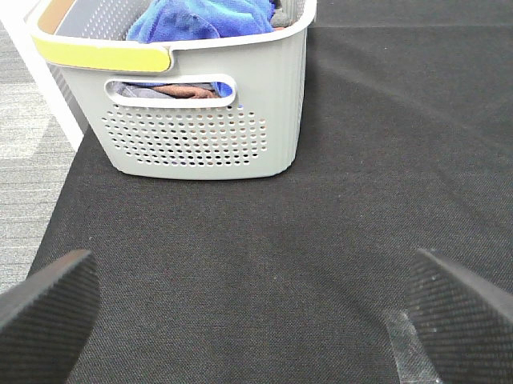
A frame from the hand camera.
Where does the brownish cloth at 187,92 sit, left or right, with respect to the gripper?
left
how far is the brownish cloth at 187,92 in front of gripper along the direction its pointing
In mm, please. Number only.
396
